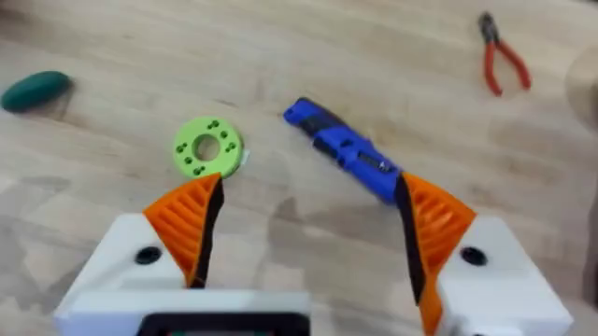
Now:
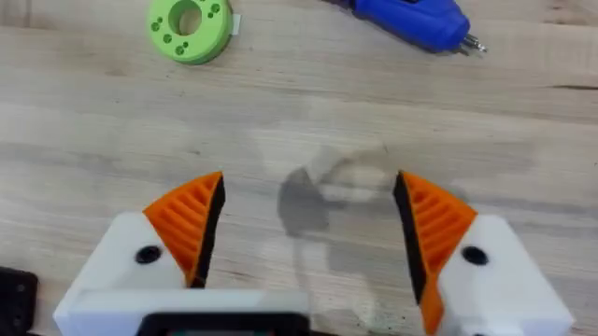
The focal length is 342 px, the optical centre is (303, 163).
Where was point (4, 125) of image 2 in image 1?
[13, 202]
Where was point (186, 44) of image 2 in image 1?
[203, 168]
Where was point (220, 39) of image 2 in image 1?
[231, 169]
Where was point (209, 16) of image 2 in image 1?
[226, 150]
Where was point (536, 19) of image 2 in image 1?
[461, 196]
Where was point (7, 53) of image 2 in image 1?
[34, 140]
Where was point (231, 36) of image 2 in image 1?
[239, 166]
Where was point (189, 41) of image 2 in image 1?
[206, 166]
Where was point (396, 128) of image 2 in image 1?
[357, 260]
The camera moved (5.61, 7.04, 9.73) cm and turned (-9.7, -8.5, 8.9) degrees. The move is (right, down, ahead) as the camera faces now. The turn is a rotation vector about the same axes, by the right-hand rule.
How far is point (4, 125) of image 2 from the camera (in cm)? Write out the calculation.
In image 1: (13, 202)
Lens distortion: small
With the camera's turn undone = (13, 202) rotated by (9.7, 8.5, -8.9) degrees = (98, 179)
Parallax in x = 98 - 4 = 94 px
Pixels from centre = 98 - 303 = -205 px
Depth = (focal length × move right - pixels from centre × move ahead) / parallax = (342 × 5.61 - (-205) × 9.73) / 94 = (1918.62 - (-1994.65)) / 94 = 3913.27 / 94 = 41.6 cm
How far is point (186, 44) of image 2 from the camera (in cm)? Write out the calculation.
In image 1: (203, 168)
Lens distortion: small
With the camera's turn undone = (203, 168) rotated by (9.7, 8.5, -8.9) degrees = (253, 122)
Parallax in y = 122 - 44 = 78 px
Pixels from centre = 122 - 163 = -41 px
Depth = (focal length × move down - pixels from centre × move ahead) / parallax = (342 × 7.04 - (-41) × 9.73) / 78 = (2407.68 - (-398.93)) / 78 = 2806.61 / 78 = 36.0 cm
